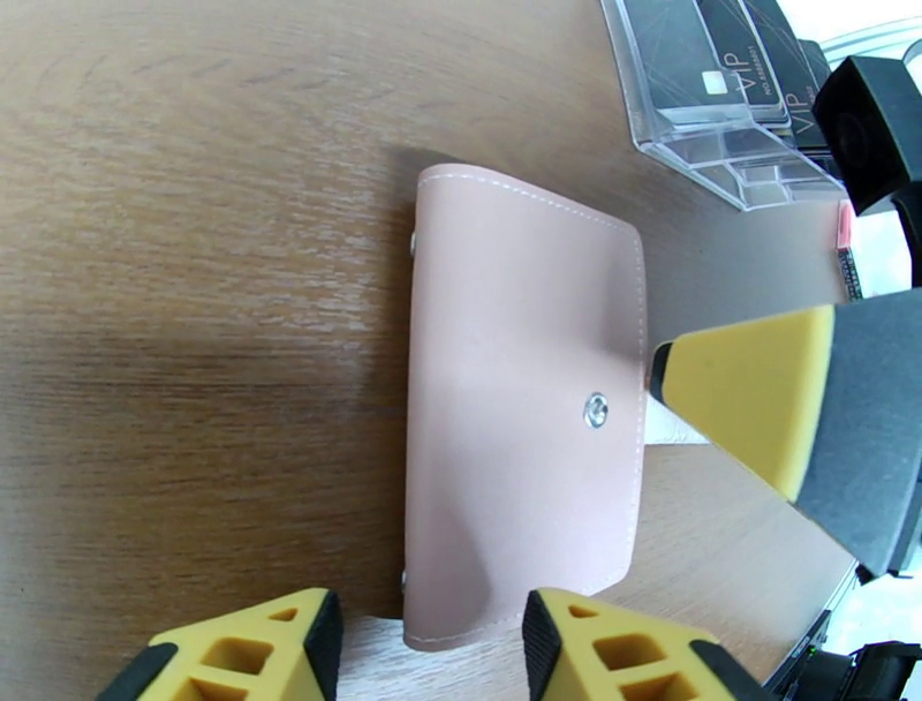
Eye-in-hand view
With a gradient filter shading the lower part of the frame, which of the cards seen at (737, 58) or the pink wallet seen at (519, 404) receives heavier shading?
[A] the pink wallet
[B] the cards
A

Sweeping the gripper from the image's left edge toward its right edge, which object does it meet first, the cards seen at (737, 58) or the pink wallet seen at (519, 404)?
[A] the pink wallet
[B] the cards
A

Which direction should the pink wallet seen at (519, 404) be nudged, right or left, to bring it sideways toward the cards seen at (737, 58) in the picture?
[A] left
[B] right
B

